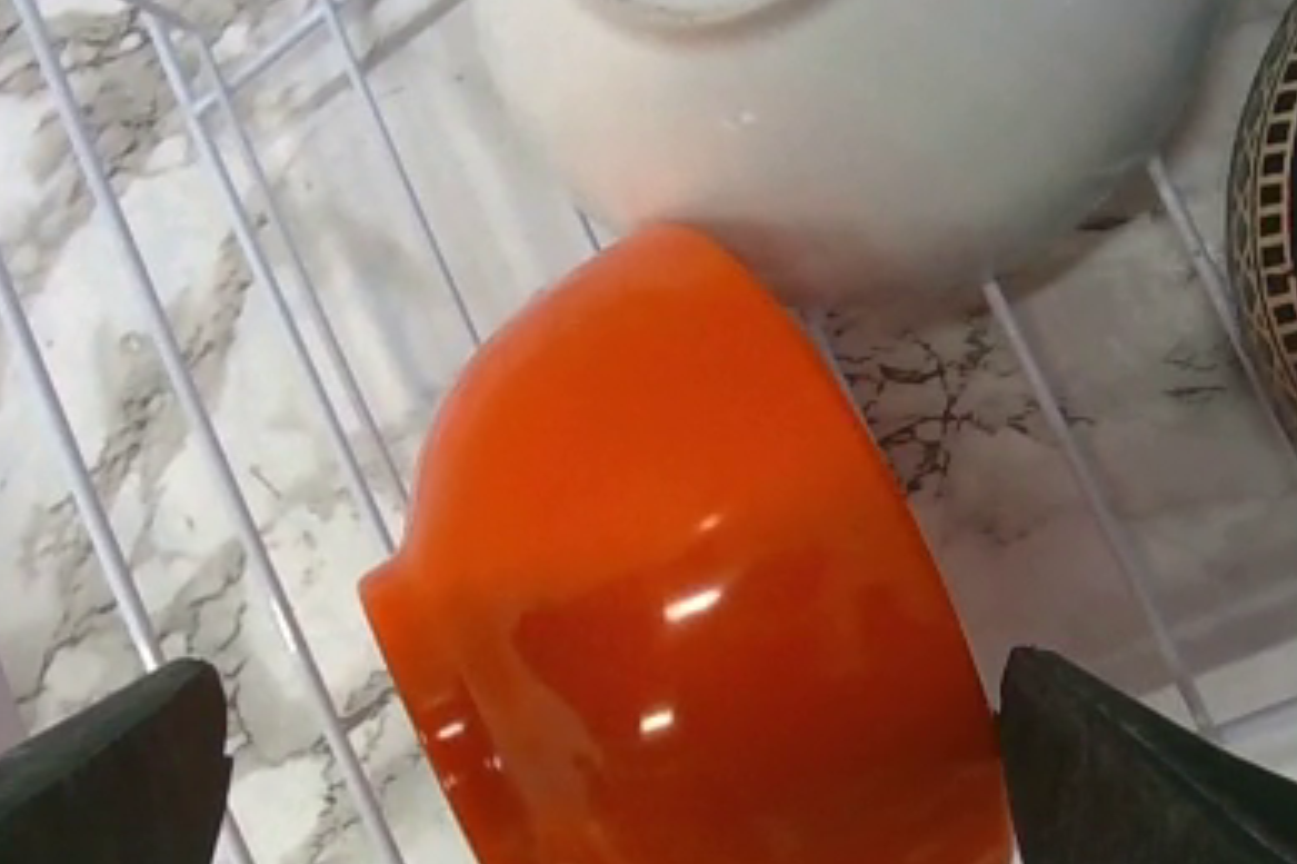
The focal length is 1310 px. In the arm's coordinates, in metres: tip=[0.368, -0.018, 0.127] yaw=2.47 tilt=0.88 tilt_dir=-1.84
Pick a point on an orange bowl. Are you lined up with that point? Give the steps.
Orange bowl: at (665, 622)
Spot straight below the gripper: (625, 677)
Offset right in the image ~ 0.005 m
Offset up in the image ~ 0.007 m
Image right, in the arm's axes = (cos(yaw), sin(yaw)) = (cos(2.47), sin(2.47)) = (-0.783, 0.622)
Image up, in the arm's axes = (-sin(yaw), cos(yaw)) = (-0.622, -0.783)
Move = offset right * image right + offset up * image up = 0.005 * (-0.783, 0.622) + 0.007 * (-0.622, -0.783) = (-0.008, -0.002) m
New position = tip + move = (0.368, -0.018) + (-0.008, -0.002) = (0.360, -0.020) m
Distance to move = sqrt((-0.008)**2 + (-0.002)**2) = 0.008 m
Lined up (within 0.02 m)? 0.008 < 0.02, so yes
